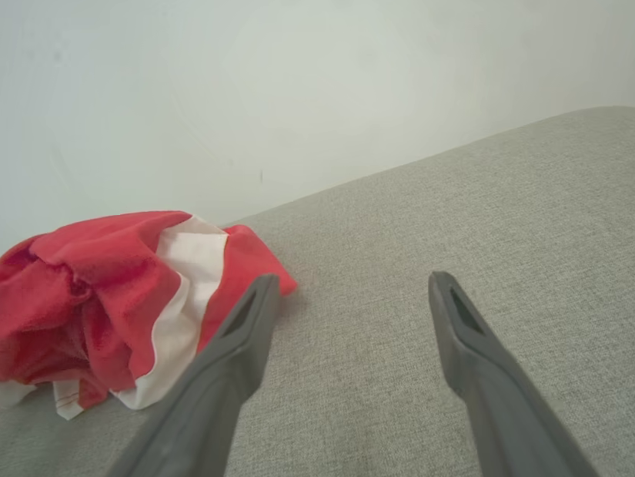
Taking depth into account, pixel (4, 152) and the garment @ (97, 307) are 587 mm apart.
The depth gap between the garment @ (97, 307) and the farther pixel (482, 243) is 39 mm.
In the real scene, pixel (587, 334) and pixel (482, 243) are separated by 96 mm, point to point.
